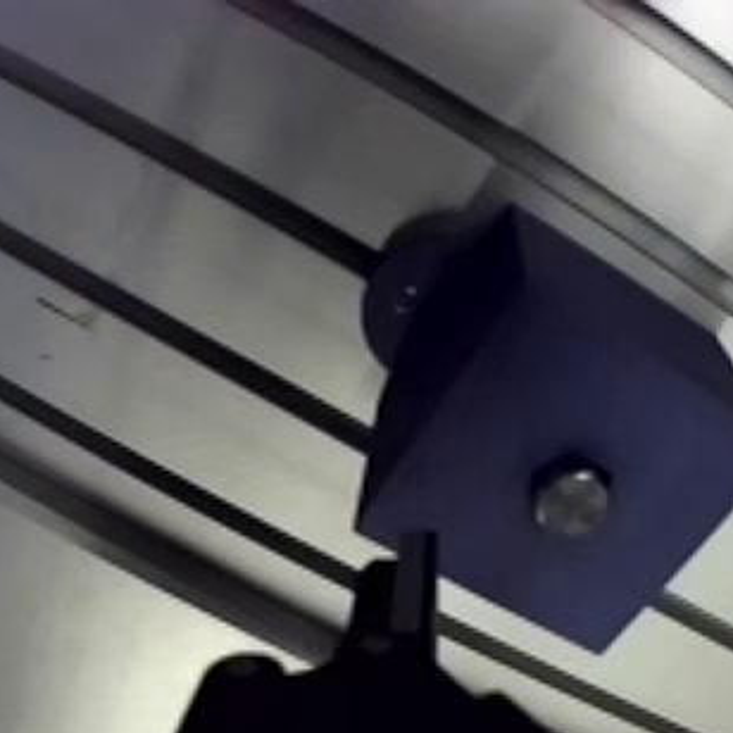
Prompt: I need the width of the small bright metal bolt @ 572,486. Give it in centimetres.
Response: approximately 1.7 centimetres

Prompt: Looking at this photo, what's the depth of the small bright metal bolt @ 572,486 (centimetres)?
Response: approximately 20.8 centimetres

